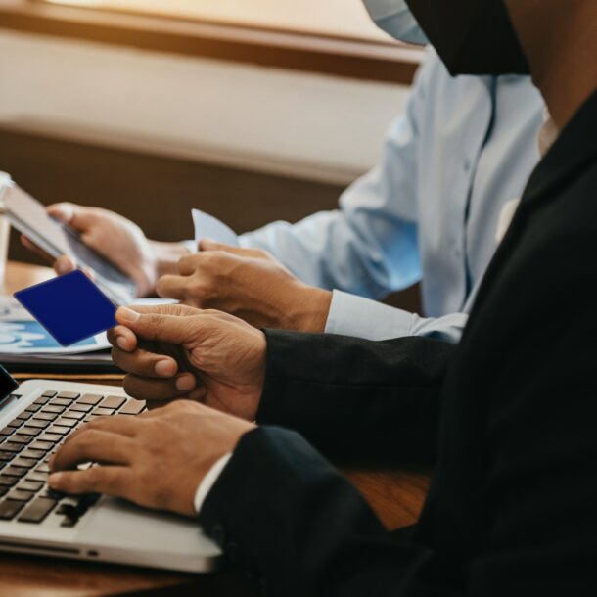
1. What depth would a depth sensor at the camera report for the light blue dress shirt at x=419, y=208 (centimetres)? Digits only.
186.4
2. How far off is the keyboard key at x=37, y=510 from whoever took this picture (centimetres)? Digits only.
101.7
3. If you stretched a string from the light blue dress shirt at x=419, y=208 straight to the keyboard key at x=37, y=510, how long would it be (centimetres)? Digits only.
95.3
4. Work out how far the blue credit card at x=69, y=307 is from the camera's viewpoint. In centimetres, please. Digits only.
117.5
